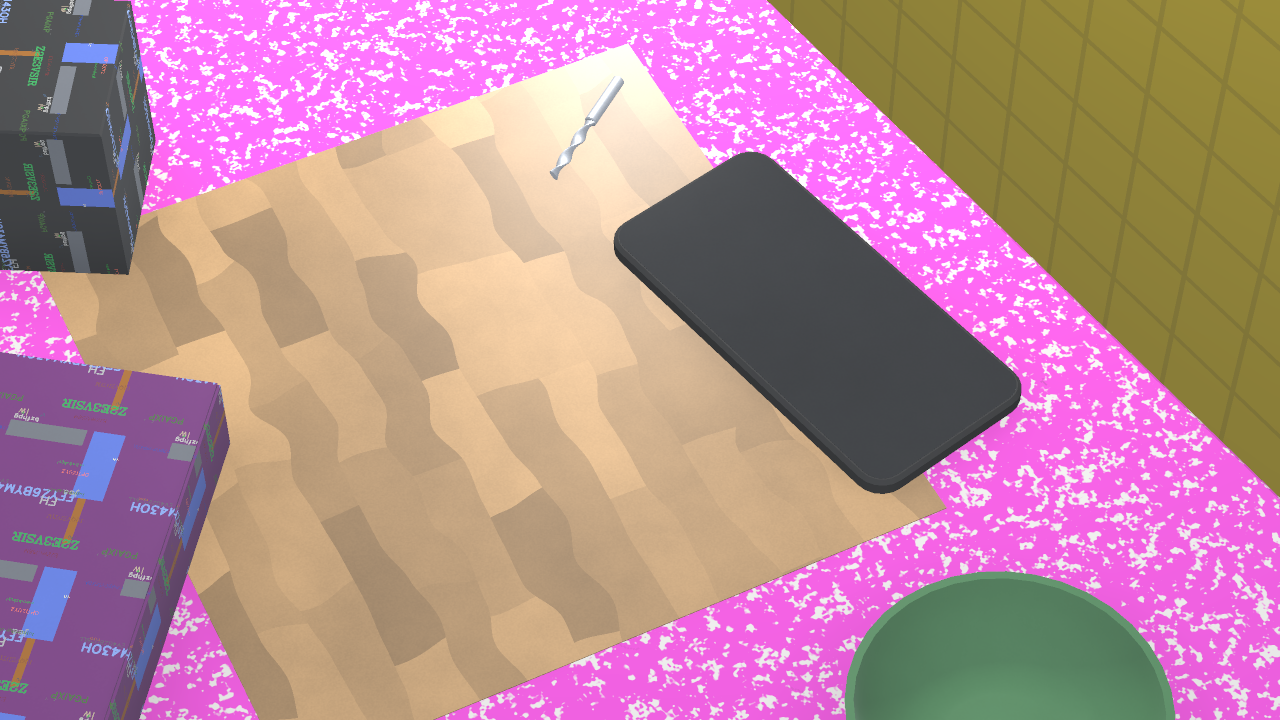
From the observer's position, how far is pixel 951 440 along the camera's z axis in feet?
3.67

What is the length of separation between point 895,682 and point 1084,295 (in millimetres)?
768

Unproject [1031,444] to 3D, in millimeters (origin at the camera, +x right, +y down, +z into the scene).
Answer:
(142, 31, 1129)

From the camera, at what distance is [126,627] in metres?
1.04

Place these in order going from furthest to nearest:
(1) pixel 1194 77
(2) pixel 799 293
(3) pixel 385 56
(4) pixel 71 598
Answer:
(1) pixel 1194 77, (3) pixel 385 56, (2) pixel 799 293, (4) pixel 71 598

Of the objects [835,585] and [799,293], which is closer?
[835,585]

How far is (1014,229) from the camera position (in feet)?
5.97

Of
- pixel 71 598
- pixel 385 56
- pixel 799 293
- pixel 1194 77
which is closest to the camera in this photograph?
pixel 71 598

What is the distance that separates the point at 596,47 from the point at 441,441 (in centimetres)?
20.7

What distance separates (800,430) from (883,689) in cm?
12.2

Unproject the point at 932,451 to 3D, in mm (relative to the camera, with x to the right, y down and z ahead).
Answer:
(105, 33, 1117)

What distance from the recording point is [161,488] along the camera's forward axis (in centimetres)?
107.3

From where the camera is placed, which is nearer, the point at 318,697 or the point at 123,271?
the point at 318,697

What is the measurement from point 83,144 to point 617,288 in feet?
0.68

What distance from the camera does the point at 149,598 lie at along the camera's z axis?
1.05m

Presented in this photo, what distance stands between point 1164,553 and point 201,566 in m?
0.34

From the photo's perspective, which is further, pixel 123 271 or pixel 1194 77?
pixel 1194 77

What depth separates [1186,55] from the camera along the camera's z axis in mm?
1586

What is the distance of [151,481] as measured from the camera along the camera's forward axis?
107.5 centimetres

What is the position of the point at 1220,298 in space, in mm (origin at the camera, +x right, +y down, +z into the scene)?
(311, -33, 1665)

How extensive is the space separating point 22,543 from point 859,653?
11.27 inches

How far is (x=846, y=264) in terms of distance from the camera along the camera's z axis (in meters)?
1.17

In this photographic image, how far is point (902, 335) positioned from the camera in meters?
1.15
